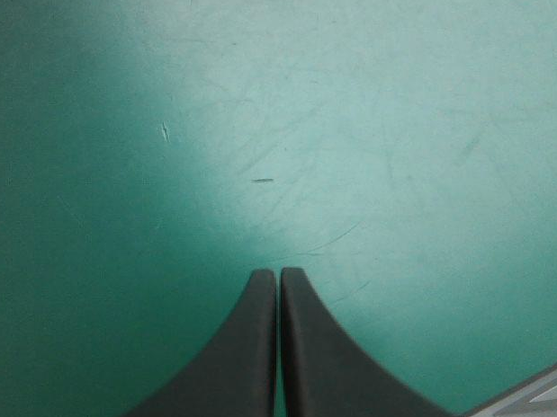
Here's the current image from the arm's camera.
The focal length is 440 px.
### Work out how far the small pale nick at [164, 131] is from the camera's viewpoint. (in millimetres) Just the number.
204

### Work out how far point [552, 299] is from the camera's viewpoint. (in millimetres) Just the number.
206

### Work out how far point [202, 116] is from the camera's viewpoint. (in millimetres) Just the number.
205

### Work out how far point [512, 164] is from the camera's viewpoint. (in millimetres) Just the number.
211

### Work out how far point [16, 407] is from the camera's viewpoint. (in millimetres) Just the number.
189

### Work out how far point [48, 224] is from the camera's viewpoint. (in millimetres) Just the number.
197

